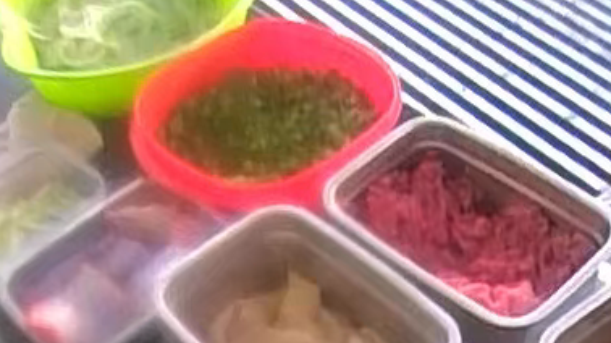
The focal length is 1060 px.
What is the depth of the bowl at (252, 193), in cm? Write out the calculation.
Edge pixels: (129, 114), (401, 114)
Physical size ≈ 24.8 cm
Apparent size = 401 − 129 = 272 px
Depth = focal length × physical size ÷ apparent size = 1060 × 24.8 ÷ 272 = 96.6 cm
